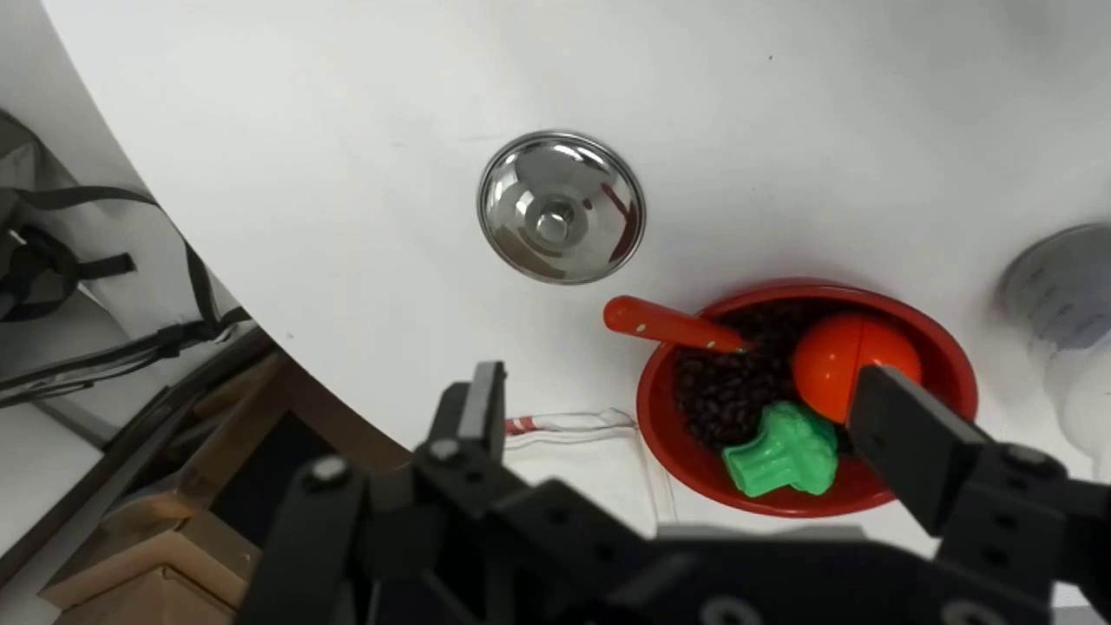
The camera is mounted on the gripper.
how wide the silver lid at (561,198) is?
91 millimeters
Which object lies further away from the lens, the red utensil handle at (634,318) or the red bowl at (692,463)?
The red bowl
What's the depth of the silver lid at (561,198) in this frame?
335 millimeters
